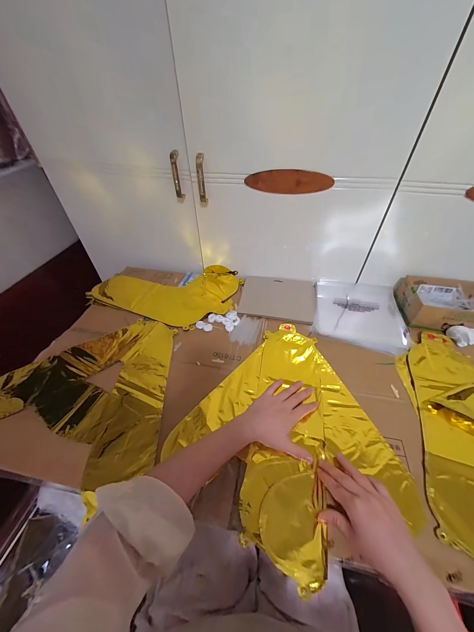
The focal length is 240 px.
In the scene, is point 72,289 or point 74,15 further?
point 72,289

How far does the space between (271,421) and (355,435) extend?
154 mm

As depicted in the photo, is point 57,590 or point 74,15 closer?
point 57,590

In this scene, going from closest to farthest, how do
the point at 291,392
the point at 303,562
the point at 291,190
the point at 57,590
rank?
the point at 57,590, the point at 303,562, the point at 291,392, the point at 291,190

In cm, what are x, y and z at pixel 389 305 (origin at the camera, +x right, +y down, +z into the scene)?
(45.4, -3.3, 71.4)

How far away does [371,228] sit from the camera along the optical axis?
1.972 ft

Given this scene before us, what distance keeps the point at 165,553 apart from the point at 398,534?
0.920ft

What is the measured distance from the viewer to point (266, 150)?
0.631 m

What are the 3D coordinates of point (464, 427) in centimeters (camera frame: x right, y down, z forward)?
(42.0, 20.7, 44.3)

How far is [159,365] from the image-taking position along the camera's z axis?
52.4cm

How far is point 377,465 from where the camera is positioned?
0.393 meters

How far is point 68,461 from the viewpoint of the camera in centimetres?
61.7

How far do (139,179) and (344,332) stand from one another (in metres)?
0.783

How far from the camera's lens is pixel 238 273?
747mm

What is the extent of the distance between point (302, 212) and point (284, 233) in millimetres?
71

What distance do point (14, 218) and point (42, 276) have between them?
30.9 centimetres

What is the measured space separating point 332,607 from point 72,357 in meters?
0.666

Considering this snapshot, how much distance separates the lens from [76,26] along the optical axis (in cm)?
52.3

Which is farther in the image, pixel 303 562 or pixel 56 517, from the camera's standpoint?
pixel 56 517

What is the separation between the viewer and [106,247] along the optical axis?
3.119ft

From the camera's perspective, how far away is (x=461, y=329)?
552 mm

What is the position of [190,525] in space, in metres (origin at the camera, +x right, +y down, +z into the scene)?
(-0.061, 0.276, 0.315)

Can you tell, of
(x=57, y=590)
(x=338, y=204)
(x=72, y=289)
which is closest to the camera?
(x=57, y=590)
